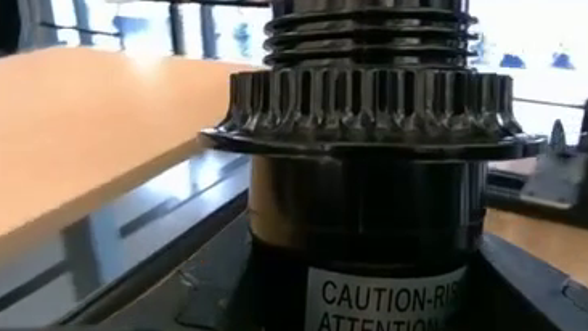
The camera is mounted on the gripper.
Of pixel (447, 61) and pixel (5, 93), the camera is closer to pixel (447, 61).
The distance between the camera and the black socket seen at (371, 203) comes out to 7.4 cm.
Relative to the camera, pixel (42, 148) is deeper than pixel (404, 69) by 59.3 cm.
